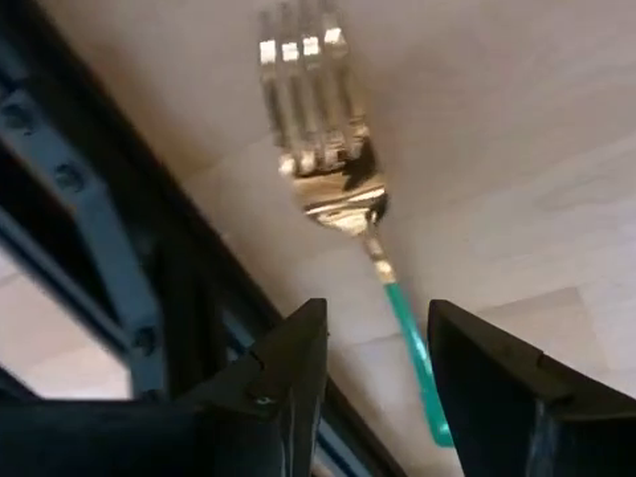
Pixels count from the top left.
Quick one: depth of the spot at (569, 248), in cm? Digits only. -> 14.1
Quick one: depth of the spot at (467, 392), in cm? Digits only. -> 7.7
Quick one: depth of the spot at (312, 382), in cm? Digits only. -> 8.2
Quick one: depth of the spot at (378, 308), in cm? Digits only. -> 17.3
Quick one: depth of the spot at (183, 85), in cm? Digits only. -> 13.5
